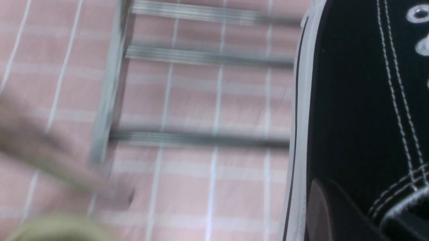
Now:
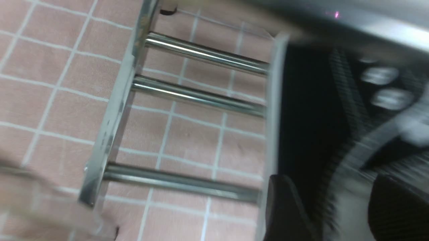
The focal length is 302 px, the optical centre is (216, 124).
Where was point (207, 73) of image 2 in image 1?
[201, 32]
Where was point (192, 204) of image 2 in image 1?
[200, 161]
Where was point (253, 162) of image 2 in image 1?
[257, 114]
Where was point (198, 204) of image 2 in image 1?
[206, 161]
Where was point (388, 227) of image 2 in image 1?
on the gripper
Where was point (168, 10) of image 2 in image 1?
out of view
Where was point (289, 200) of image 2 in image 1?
on the gripper
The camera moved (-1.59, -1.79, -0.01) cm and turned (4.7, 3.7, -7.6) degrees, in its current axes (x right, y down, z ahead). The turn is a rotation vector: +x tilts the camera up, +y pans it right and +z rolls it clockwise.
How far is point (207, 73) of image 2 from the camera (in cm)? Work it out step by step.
Match in image 1: (201, 32)
Lens distortion: small
Without the rotation = (201, 32) rotated by (-4.7, -3.7, 7.6) degrees = (192, 56)
Parallax in y = 56 - 73 = -17 px
Pixels from centre = 56 - 124 = -68 px
Depth = (focal length · move down - pixels from centre · move ahead) / parallax = (302 · (-1.79) - (-68) · (-0.01)) / (-17) = (-540.58 - 0.68) / (-17) = -541.26 / (-17) = 31.8 cm
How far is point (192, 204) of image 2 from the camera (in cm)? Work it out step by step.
Match in image 1: (200, 161)
Lens distortion: small
Without the rotation = (200, 161) rotated by (-4.7, -3.7, 7.6) degrees = (174, 183)
Parallax in y = 183 - 204 = -21 px
Pixels from centre = 183 - 124 = 59 px
Depth = (focal length · move down - pixels from centre · move ahead) / parallax = (302 · (-1.79) - 59 · (-0.01)) / (-21) = (-540.58 - (-0.59)) / (-21) = -539.99 / (-21) = 25.7 cm
